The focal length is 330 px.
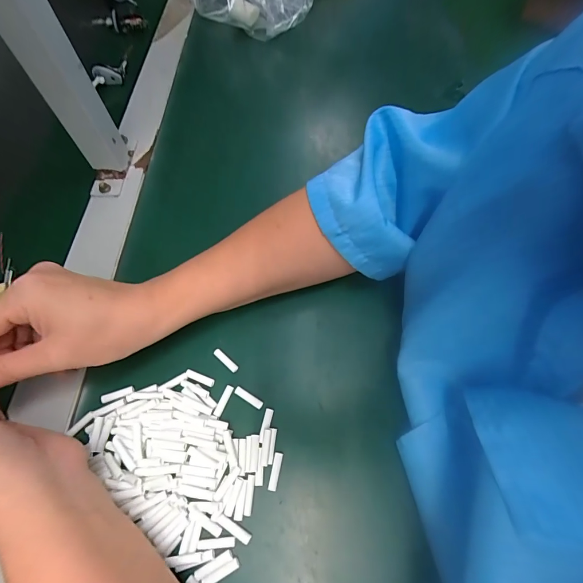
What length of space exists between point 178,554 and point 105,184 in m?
0.326

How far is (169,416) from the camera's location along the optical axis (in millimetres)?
229

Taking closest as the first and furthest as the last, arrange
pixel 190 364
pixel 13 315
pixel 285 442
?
pixel 13 315, pixel 285 442, pixel 190 364

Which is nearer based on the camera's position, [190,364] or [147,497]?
[147,497]

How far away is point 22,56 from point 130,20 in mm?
352

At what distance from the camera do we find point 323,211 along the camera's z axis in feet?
0.785

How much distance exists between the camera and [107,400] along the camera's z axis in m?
0.245

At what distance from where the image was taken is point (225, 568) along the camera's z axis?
0.197 metres

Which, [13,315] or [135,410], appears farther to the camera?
[135,410]

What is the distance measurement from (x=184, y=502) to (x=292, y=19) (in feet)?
1.859

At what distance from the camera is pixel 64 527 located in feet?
0.532

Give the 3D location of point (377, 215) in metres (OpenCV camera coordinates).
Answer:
(0.057, -0.050, 0.222)

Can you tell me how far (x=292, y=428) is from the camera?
23.6 cm

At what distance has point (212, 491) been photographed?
213mm

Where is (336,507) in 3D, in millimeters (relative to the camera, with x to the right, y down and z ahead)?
(29, 137, 213)

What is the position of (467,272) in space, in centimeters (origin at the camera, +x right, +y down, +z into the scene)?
(10.2, -1.1, 19.3)

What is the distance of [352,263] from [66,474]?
0.219 m

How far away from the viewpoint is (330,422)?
0.238m

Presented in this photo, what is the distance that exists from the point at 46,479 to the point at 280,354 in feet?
0.510

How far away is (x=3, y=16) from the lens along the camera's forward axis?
0.228 meters

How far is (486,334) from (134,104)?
43.8 centimetres

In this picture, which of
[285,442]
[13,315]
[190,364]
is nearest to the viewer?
[13,315]
